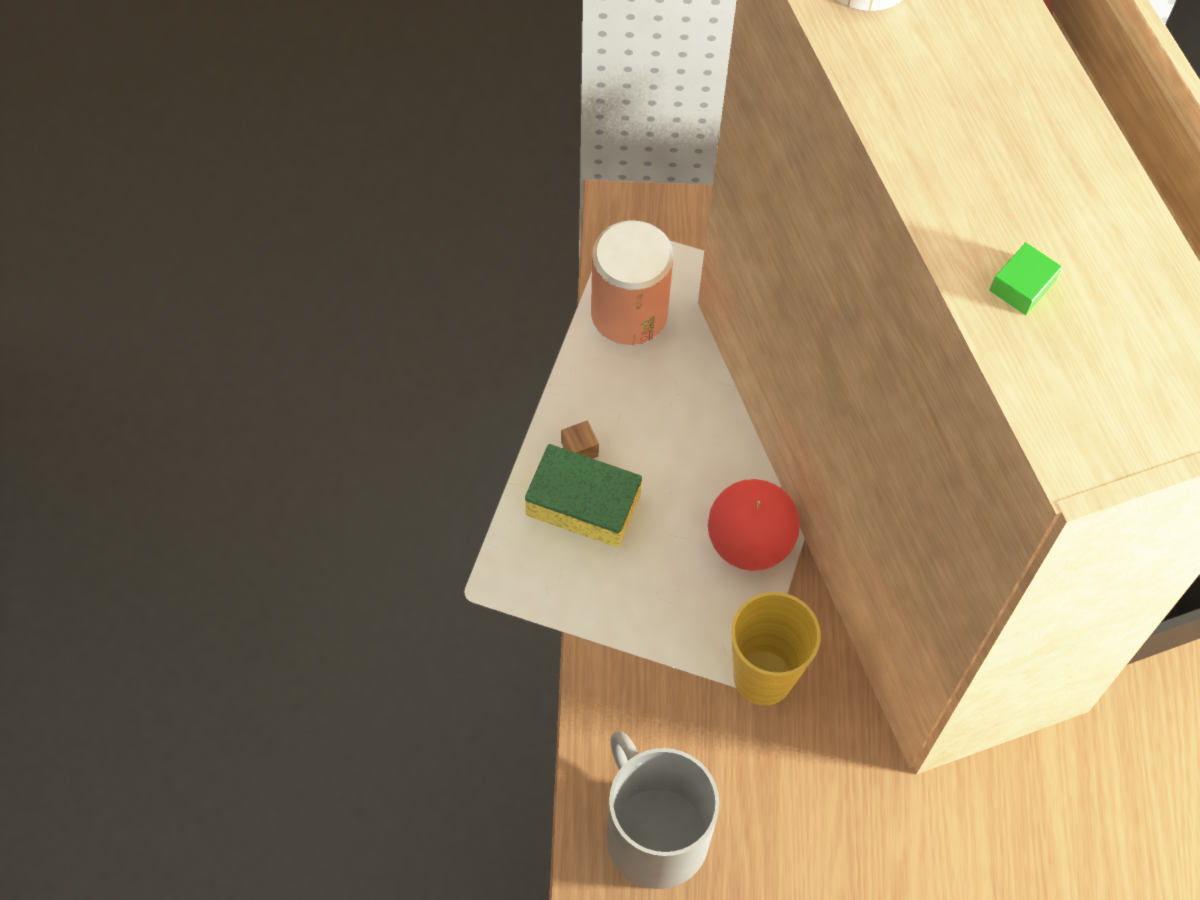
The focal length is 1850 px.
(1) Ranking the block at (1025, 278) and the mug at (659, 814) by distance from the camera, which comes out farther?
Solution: The mug.
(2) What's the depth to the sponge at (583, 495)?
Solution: Approximately 5.4 feet.
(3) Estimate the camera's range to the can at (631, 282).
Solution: Approximately 5.5 feet.
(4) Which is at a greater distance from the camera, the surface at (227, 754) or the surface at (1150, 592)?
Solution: The surface at (227, 754).
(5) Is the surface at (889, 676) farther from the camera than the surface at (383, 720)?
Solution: No.
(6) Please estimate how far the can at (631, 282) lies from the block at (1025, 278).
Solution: Approximately 1.8 feet.
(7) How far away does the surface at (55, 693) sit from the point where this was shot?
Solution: Approximately 7.7 feet.
